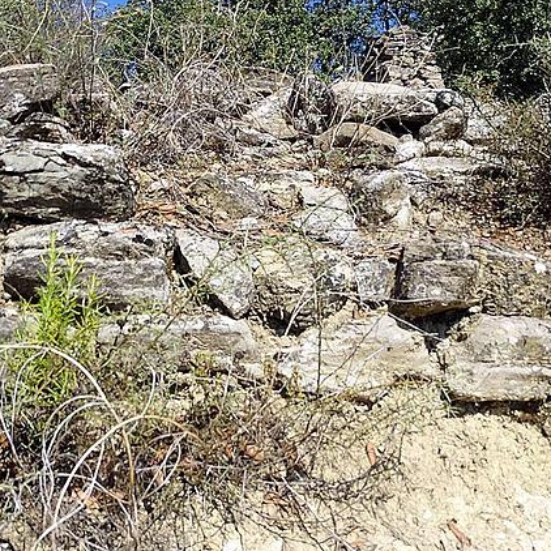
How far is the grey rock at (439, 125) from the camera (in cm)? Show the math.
Endpoints: (419, 129), (465, 129)
Actual size: about 23.2 cm
Apparent size = 465 - 419 = 46 px
Focal length: about 860 px
Depth = focal length * actual size / apparent size = 860 * 23.2 / 46 = 433.7 cm
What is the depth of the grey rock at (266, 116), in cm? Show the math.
Endpoints: (242, 122), (291, 87)
Actual size: about 30.7 cm
Apparent size = sqrt((291 - 242)^2 + (122 - 87)^2) = 60 px
Depth = focal length * actual size / apparent size = 860 * 30.7 / 60 = 440.0 cm
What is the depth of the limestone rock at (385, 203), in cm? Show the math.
Endpoints: (351, 199), (410, 199)
Actual size: about 24.6 cm
Apparent size = 410 - 351 = 59 px
Depth = focal length * actual size / apparent size = 860 * 24.6 / 59 = 358.6 cm
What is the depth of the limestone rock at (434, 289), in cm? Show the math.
Endpoints: (393, 293), (477, 286)
Actual size: about 29.6 cm
Apparent size = sqrt((477 - 393)^2 + (293 - 286)^2) = 84 px
Depth = focal length * actual size / apparent size = 860 * 29.6 / 84 = 303.0 cm
